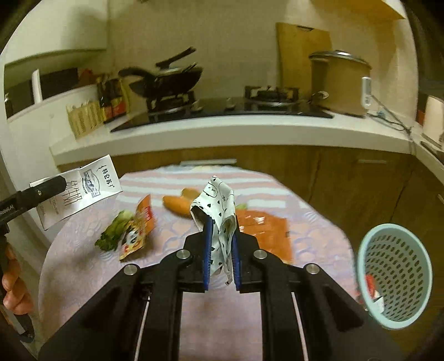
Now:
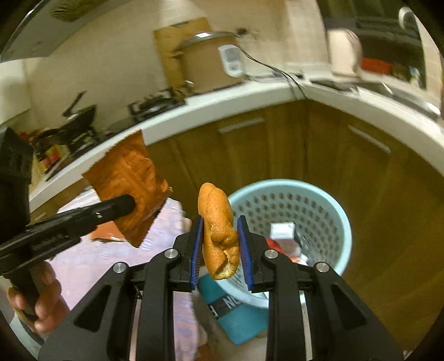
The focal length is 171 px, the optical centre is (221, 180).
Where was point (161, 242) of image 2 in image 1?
[344, 271]
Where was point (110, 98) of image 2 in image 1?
[209, 70]
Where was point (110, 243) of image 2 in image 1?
hidden
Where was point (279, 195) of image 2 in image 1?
[392, 238]
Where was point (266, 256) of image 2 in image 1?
on the gripper
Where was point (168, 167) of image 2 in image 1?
[298, 175]
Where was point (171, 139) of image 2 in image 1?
[317, 149]
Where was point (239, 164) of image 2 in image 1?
[350, 195]
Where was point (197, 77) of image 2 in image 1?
[335, 93]
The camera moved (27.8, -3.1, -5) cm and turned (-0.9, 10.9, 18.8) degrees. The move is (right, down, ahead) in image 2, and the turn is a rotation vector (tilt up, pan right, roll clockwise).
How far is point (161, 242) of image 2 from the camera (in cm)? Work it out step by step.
Match in image 1: (344, 271)
Lens distortion: too large to triangulate
Depth ≈ 26.1 cm
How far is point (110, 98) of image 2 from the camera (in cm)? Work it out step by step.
Match in image 1: (209, 70)
Lens distortion: too large to triangulate
Depth ≈ 78.0 cm
